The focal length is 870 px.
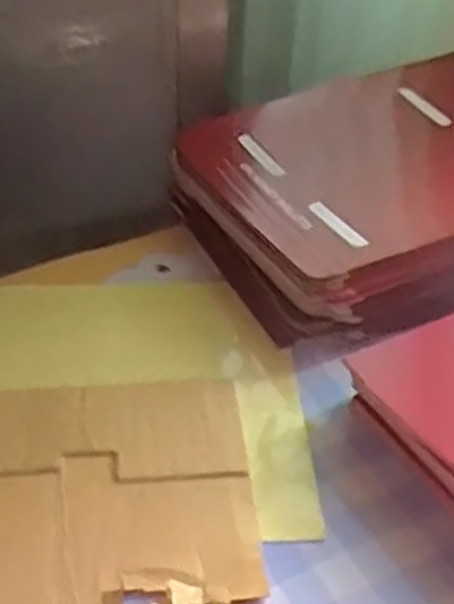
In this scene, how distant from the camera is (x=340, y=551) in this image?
43.2 centimetres

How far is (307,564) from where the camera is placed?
423 mm

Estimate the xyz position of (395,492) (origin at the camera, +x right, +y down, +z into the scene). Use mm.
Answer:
(89, 100, 457)

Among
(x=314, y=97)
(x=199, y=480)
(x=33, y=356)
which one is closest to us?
(x=199, y=480)

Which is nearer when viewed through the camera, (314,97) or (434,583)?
(434,583)

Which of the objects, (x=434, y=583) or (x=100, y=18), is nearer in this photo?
(x=434, y=583)

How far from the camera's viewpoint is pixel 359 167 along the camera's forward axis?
0.81 meters

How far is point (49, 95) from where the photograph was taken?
91.2cm

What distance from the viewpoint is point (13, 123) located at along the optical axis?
0.96m

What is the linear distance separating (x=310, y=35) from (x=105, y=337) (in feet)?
2.16

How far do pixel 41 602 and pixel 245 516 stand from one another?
115 mm

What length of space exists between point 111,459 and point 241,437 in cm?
7.4

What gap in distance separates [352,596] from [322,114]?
18.13 inches

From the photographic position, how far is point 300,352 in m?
0.55

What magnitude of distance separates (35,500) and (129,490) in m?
0.05

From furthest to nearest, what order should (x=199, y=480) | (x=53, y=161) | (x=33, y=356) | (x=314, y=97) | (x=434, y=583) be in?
(x=53, y=161) > (x=314, y=97) > (x=33, y=356) > (x=199, y=480) > (x=434, y=583)

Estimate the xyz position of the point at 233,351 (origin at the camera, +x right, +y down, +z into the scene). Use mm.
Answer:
(4, 31, 540)

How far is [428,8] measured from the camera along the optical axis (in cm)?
80.4

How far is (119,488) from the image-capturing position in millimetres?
455

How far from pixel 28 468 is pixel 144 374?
9.4 cm

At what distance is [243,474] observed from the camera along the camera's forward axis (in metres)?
0.47

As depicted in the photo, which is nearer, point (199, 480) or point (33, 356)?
point (199, 480)

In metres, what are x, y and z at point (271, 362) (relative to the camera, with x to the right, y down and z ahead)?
(0.027, 0.038, 0.538)
